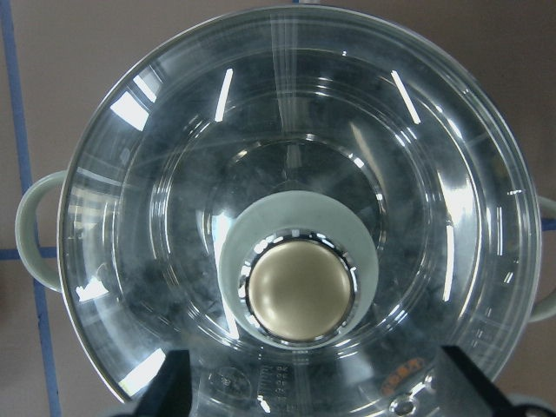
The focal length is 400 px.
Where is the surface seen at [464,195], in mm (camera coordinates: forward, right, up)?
(216, 97, 6)

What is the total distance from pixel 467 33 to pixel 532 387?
0.989 ft

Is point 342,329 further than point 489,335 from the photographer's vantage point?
No

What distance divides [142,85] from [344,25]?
10.5cm

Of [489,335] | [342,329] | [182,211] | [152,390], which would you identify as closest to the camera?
[152,390]

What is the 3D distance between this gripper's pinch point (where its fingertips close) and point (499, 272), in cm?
11.5

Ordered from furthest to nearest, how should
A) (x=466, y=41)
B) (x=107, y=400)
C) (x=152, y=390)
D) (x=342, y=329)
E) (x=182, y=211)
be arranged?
(x=107, y=400) > (x=466, y=41) > (x=182, y=211) > (x=342, y=329) > (x=152, y=390)

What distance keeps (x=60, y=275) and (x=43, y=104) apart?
0.645 ft

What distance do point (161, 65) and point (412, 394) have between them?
8.58 inches

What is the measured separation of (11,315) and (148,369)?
0.697 ft

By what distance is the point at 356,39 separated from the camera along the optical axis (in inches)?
7.71

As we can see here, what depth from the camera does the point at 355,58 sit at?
0.205 m

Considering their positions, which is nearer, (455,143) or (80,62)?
(455,143)

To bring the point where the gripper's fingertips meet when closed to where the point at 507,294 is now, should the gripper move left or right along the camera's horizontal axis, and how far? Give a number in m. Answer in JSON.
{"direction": "right", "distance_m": 0.104}

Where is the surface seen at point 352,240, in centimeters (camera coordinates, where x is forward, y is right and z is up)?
(15.7, 2.7, -1.4)

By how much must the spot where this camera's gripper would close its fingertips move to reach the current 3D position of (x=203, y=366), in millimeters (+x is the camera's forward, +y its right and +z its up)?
(82, -59, -37)

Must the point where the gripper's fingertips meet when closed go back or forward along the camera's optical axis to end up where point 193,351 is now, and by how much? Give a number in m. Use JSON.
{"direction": "forward", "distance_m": 0.085}

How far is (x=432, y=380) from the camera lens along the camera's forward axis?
0.215 meters

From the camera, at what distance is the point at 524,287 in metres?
0.199

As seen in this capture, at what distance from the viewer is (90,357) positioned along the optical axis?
20.6cm

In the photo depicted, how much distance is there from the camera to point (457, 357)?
0.133 metres

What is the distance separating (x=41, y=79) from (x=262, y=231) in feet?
0.940

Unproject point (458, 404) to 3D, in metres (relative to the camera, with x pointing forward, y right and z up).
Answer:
(0.128, 0.056, -0.063)

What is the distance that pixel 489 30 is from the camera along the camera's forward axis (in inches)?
12.32

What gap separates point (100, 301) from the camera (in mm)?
219

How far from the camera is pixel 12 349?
14.10 inches

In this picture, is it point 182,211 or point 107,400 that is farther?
point 107,400
